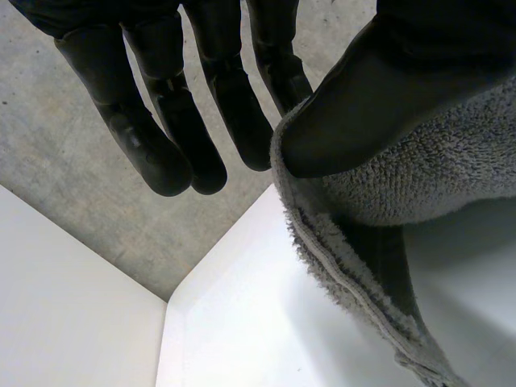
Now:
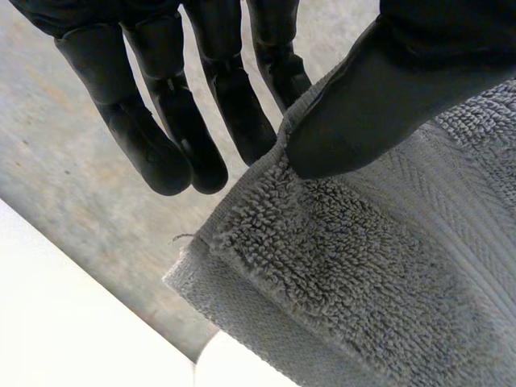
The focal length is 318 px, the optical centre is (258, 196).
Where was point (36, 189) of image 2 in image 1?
out of view
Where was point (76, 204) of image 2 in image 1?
[20, 140]
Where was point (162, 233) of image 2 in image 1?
[121, 170]
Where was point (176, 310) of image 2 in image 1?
[145, 251]
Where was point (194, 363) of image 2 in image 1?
[166, 302]
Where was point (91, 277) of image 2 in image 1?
[48, 220]
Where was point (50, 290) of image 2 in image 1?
out of view
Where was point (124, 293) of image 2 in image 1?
[87, 236]
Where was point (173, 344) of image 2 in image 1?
[144, 285]
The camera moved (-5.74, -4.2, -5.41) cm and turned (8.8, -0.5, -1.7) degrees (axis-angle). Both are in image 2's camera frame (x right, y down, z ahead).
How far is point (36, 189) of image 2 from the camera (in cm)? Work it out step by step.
Match in image 1: out of view, so can't triangulate
Depth ≈ 63.1 cm
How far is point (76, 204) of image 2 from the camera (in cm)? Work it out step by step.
Match in image 1: (20, 140)
Lens distortion: small
Corrected for the turn = (20, 140) rotated by (-8.8, 0.5, 1.7) degrees = (29, 183)
Parallax in x = 29 − 76 = -47 px
Pixels from centre = 29 − 258 = -229 px
Depth = (focal length × move right − pixels from centre × move ahead) / parallax = (318 × (-5.74) − (-229) × (-5.41)) / (-47) = (-1825.32 − 1238.89) / (-47) = -3064.21 / (-47) = 65.2 cm
